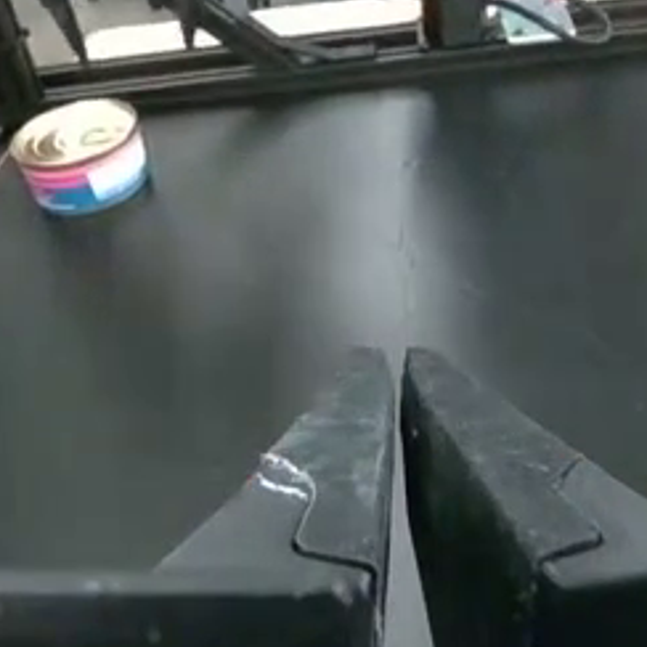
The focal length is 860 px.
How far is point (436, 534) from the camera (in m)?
0.086
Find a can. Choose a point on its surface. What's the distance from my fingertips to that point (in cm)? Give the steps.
Where the fingertips would meet: at (410, 390), depth ≈ 10.9 cm
Can: at (80, 157), depth ≈ 55.9 cm
Ahead = object depth - fingertip depth = 55.9 - 10.9 = 45.0 cm
Right of the fingertips ≈ -17.0 cm
Down from the fingertips ≈ -7.4 cm
Straight-line distance = √(ahead² + right² + down²) = √(45.0² + (-17.0)² + (-7.4)²) = 48.7 cm
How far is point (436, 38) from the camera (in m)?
0.659
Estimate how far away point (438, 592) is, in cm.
8.6
